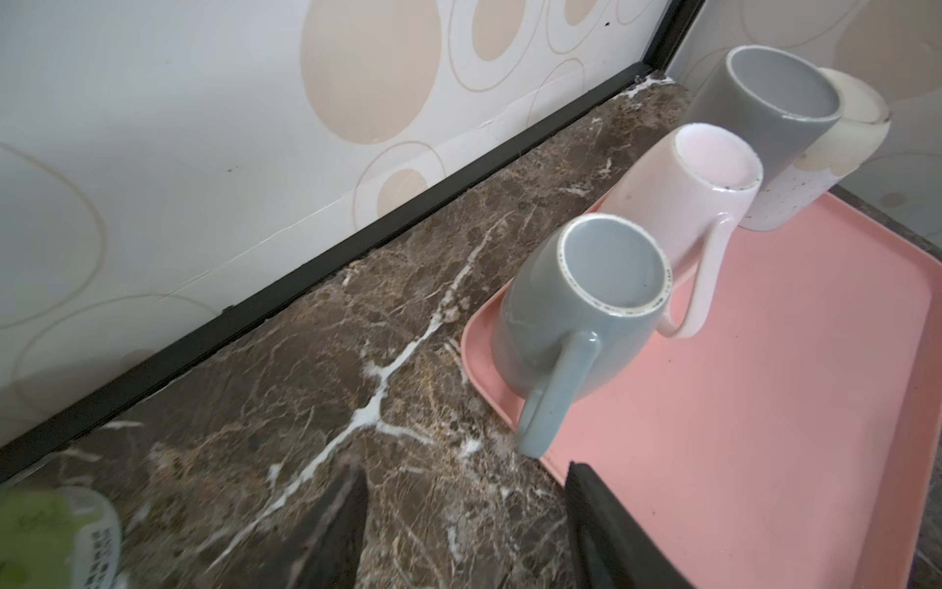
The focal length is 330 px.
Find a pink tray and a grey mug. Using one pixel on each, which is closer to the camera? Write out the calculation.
Pink tray: pixel (760, 436), depth ≈ 22.1 cm
Grey mug: pixel (587, 297), depth ≈ 13.8 cm
Comparison: 13.8 < 22.1
Closer to the camera: grey mug
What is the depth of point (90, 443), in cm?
18.8
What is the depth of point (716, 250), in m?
0.189
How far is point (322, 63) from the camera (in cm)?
19.5
